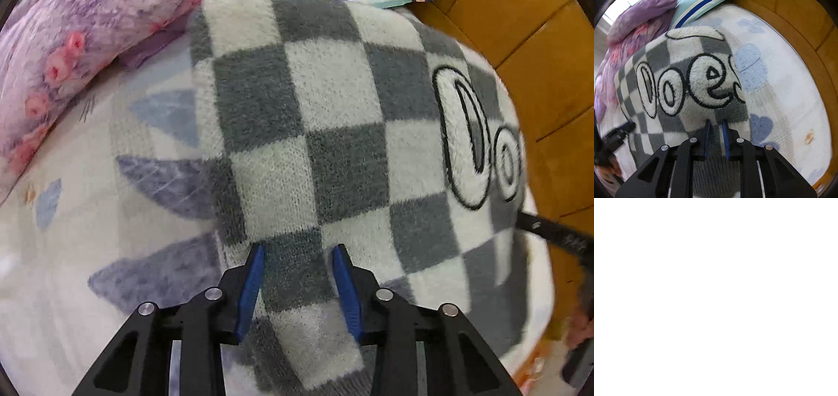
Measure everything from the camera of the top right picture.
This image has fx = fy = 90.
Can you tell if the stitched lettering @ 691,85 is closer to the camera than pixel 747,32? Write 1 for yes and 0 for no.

1

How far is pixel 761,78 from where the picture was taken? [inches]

about 7 inches

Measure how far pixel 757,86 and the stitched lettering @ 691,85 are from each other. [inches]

about 5 inches

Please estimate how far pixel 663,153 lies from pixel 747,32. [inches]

about 11 inches

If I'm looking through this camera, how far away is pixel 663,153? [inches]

about 2 inches

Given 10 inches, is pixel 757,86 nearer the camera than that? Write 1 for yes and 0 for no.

1

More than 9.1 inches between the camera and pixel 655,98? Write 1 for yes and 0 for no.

0

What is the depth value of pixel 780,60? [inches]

about 6 inches

